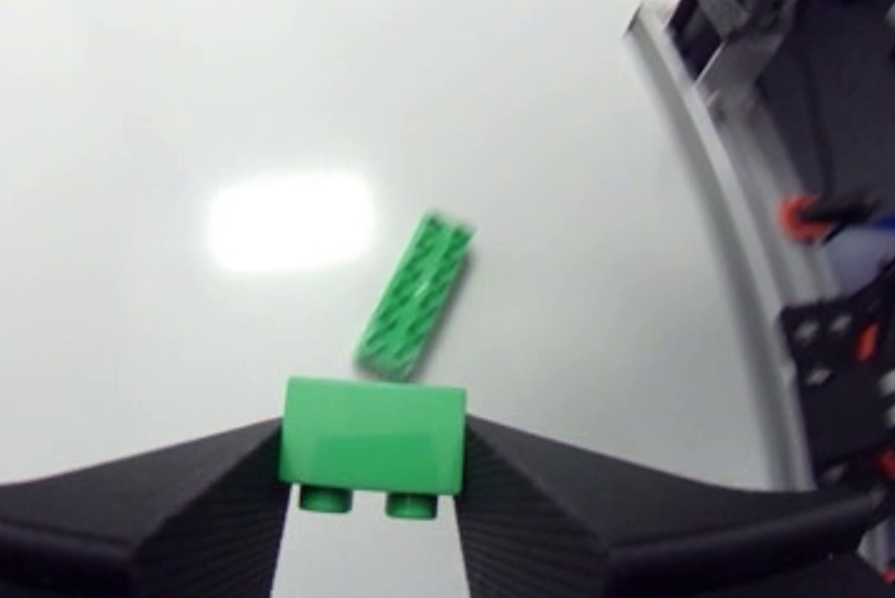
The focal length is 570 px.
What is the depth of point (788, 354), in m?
0.27
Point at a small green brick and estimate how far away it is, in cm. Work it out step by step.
Location: (373, 434)
Edges: (369, 489), (375, 384)
Size in pixels = √((375 − 369)² + (489 − 384)²) = 105 px
Actual size ≈ 1.8 cm
Distance from the camera = focal length × actual size / size in pixels = 570 × 1.8 / 105 = 9.8 cm
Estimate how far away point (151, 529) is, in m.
0.04
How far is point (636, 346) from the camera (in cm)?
31.8
